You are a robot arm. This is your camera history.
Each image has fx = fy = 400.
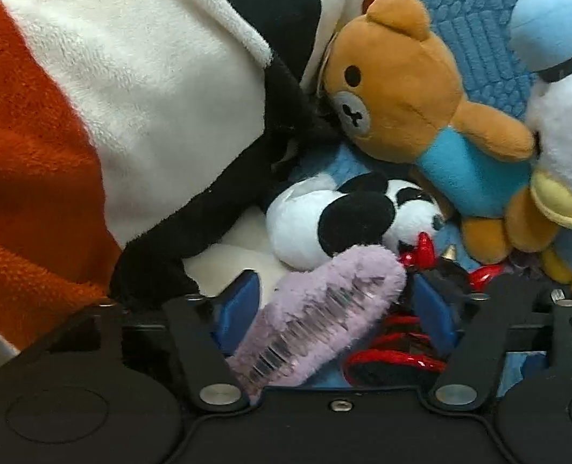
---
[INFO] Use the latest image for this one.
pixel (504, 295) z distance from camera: 9.5 cm.
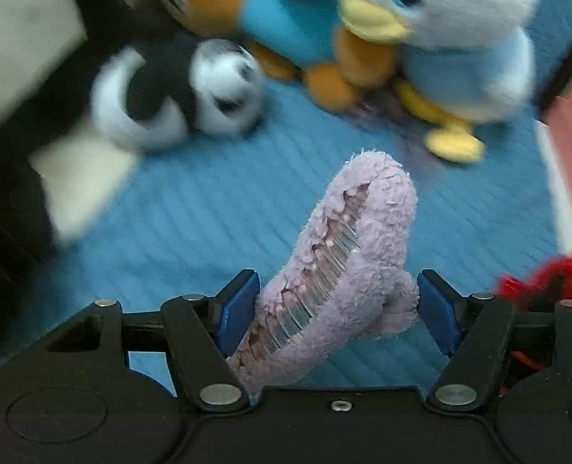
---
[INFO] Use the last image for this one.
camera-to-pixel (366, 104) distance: 29.2 cm.
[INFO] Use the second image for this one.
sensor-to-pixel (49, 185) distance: 20.8 cm.
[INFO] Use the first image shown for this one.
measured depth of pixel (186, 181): 17.5 cm.
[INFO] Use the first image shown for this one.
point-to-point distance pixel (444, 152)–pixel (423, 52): 7.2 cm.
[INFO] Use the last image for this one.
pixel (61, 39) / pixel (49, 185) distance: 8.6 cm.
